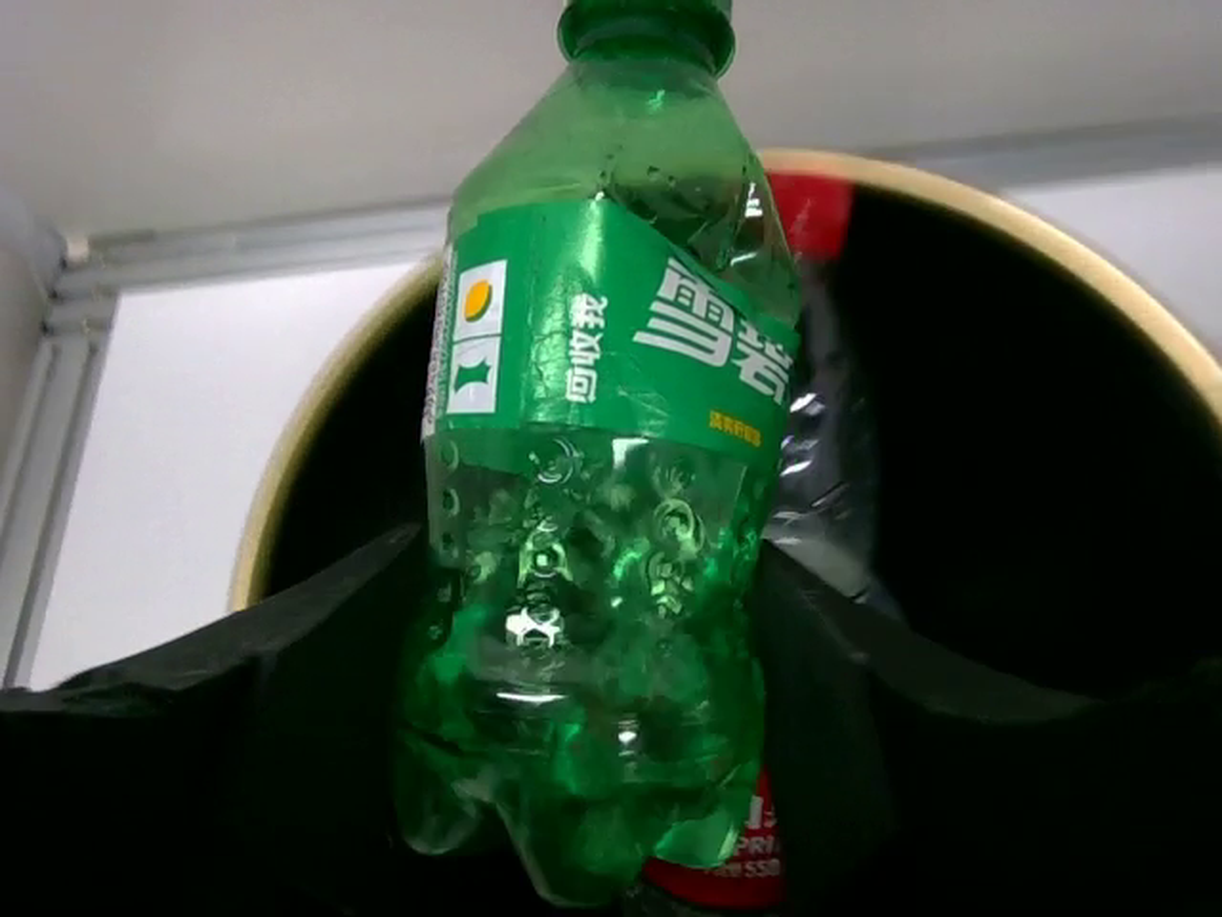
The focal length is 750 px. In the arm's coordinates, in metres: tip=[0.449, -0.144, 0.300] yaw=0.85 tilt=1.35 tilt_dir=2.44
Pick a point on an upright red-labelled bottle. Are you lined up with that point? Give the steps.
Upright red-labelled bottle: pixel (821, 438)
Spot straight below the gripper: (580, 549)
Gap right in the image ≈ 0.056 m
Gap up in the image ≈ 0.037 m
Image right, in the arm's axes = (cos(yaw), sin(yaw)) = (cos(0.85), sin(0.85)) = (0.660, 0.751)
Image up, in the arm's axes = (-sin(yaw), cos(yaw)) = (-0.751, 0.660)
Move = gap right × image right + gap up × image up = 0.056 × (0.660, 0.751) + 0.037 × (-0.751, 0.660) = (0.009, 0.066) m
Goal = tip + move = (0.449, -0.144) + (0.009, 0.066) = (0.458, -0.078) m
Distance to move = √(0.009² + 0.066²) = 0.067 m
Lined up (within 0.02 m)? 0.067 ≥ 0.02, so no
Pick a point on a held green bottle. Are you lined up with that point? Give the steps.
Held green bottle: pixel (600, 478)
Spot straight below the gripper: (580, 549)
Gap right in the image ≈ 0.007 m
Gap up in the image ≈ 0.000 m
Image right, in the arm's axes = (cos(yaw), sin(yaw)) = (cos(0.85), sin(0.85)) = (0.660, 0.751)
Image up, in the arm's axes = (-sin(yaw), cos(yaw)) = (-0.751, 0.660)
Move = gap right × image right + gap up × image up = 0.007 × (0.660, 0.751) + 0.000 × (-0.751, 0.660) = (0.005, 0.005) m
Goal = tip + move = (0.449, -0.144) + (0.005, 0.005) = (0.454, -0.139) m
Distance to move = √(0.005² + 0.005²) = 0.007 m
Lined up (within 0.02 m)? 0.007 < 0.02, so yes
